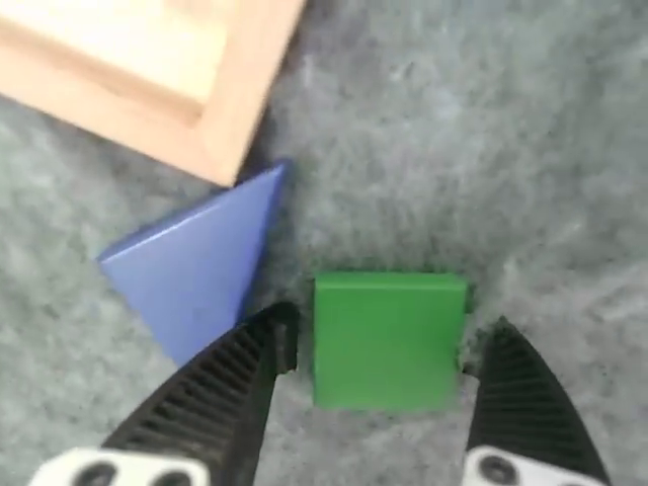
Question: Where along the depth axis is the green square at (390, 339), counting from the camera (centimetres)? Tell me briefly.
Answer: Looks like 11.1 cm.

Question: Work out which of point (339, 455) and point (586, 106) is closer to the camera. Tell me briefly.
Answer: Point (586, 106) is nearer.

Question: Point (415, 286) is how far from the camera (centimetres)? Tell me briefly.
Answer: Roughly 10.6 cm.

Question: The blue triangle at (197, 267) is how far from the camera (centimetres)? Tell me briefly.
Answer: Roughly 10.3 cm from the viewpoint.

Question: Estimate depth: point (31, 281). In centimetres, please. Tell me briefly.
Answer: Around 11.4 cm.

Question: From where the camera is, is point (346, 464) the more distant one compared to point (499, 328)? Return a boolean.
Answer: true

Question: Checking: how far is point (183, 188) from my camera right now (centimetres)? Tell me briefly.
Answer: About 10.5 cm from the camera.

